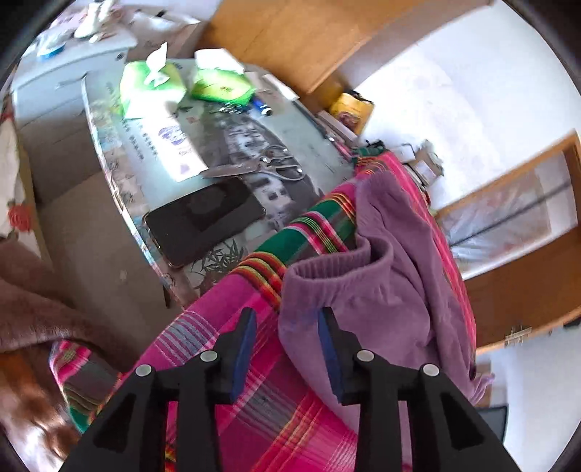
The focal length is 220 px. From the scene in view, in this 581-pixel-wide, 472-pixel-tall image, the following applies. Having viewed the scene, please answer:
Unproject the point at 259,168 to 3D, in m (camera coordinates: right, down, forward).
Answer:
(-0.050, -0.148, 0.359)

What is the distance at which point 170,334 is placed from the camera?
0.110 meters

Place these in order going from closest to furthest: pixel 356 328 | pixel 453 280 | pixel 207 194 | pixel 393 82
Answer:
pixel 356 328 < pixel 207 194 < pixel 453 280 < pixel 393 82

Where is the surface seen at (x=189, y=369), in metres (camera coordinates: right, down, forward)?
(-0.035, 0.040, 0.066)

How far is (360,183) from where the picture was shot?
25.9 centimetres

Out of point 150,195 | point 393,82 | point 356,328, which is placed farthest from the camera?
point 393,82

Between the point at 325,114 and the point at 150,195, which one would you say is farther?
the point at 325,114

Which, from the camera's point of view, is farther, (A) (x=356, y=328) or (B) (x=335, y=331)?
(A) (x=356, y=328)

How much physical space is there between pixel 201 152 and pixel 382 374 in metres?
0.356

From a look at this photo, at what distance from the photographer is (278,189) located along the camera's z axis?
0.373m

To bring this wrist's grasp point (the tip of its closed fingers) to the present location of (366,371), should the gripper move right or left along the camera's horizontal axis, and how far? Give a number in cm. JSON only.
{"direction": "right", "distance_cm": 2.8}

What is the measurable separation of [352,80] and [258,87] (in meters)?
0.768

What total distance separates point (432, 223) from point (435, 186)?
91.6cm

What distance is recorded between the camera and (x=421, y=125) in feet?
3.265

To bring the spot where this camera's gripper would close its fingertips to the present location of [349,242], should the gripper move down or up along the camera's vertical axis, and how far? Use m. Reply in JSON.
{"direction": "up", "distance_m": 0.048}

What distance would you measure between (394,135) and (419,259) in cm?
125.5

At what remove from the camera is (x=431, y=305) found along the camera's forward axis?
9.26 inches

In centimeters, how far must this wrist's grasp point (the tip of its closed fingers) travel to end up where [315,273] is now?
3.6

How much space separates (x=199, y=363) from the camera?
0.070 metres

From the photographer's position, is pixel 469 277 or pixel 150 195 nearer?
pixel 150 195

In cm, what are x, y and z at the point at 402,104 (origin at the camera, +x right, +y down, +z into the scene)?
(68.6, -90.8, 97.9)

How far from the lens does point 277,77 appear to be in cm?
76.2

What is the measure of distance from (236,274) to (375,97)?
4.755 feet

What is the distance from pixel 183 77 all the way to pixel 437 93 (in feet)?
4.347

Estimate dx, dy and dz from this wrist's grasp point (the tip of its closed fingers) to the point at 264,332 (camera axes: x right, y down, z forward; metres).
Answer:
(-0.015, 0.015, 0.007)

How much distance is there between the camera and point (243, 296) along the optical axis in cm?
13.9

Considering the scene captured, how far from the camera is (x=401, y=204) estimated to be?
0.253 m
